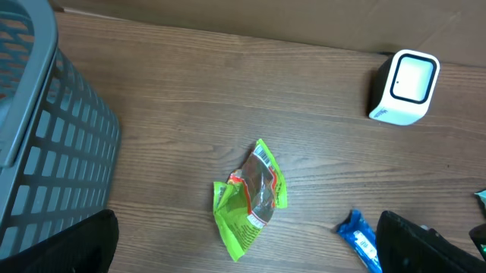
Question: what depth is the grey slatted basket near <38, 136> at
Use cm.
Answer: 24.1 centimeters

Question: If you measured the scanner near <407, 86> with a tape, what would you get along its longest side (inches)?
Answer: 5.6 inches

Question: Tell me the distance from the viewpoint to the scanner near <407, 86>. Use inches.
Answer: 17.9 inches

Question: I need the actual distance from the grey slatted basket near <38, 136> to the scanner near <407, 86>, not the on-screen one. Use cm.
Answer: 55.9 centimeters

